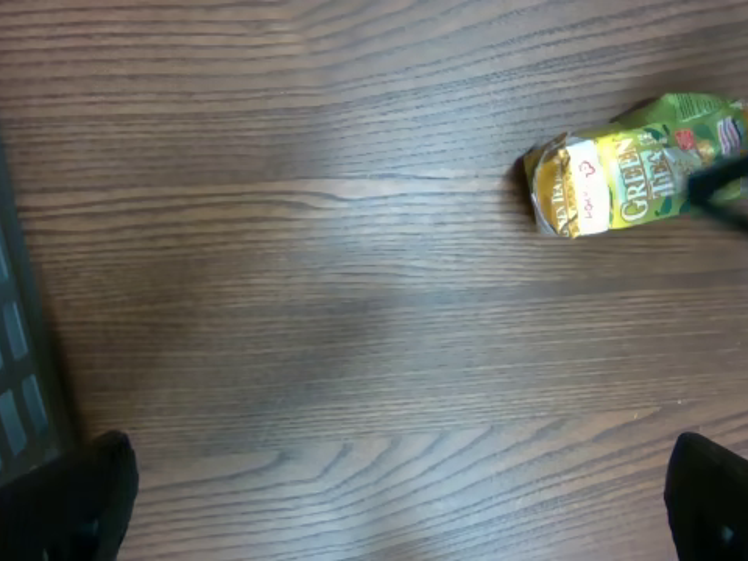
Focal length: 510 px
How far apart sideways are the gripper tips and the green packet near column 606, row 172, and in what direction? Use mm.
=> Right 110 mm.
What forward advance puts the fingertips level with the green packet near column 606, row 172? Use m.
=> ~0.188 m.
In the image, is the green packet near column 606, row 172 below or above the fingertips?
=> Above.
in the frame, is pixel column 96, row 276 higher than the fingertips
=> Yes.
